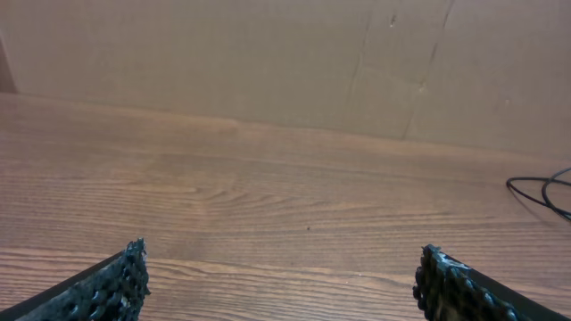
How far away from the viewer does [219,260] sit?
297 mm

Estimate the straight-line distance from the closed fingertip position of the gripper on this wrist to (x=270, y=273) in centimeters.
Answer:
21.3

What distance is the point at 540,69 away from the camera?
58.7cm

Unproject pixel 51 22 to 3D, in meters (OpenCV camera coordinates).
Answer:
(-0.426, -0.251, 0.520)

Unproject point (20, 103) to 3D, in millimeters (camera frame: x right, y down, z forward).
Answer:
(-501, -108, 542)

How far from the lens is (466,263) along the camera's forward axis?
341mm

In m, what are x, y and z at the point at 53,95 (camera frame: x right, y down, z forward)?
(-0.472, -0.133, 0.582)

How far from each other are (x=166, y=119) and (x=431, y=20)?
53.9cm

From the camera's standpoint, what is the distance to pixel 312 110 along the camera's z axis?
613mm

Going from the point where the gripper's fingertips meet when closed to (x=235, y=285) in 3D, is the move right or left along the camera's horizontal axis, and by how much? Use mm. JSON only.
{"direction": "left", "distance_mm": 47}

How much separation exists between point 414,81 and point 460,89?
10.5 cm

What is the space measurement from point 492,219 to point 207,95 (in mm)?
540

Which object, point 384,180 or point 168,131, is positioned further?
point 168,131

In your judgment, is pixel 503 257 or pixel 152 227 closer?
pixel 152 227

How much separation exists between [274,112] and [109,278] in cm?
55.3

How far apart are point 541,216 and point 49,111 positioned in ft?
2.83

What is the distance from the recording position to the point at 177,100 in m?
0.59

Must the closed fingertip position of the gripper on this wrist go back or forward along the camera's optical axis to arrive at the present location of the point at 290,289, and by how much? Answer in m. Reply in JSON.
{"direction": "forward", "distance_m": 0.184}

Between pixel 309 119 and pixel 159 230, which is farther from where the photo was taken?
pixel 309 119

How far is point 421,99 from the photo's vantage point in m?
0.61

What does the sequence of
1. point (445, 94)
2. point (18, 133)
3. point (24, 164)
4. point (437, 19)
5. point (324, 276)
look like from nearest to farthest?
point (324, 276) < point (24, 164) < point (18, 133) < point (437, 19) < point (445, 94)

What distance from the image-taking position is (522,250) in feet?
1.23

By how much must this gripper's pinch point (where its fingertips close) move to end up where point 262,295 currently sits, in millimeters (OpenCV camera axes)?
(-21, 92, 174)

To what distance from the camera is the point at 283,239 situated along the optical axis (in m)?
0.34

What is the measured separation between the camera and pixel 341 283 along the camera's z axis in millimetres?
292

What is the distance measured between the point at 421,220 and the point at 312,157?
0.665ft

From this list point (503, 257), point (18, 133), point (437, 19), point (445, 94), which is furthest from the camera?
point (445, 94)
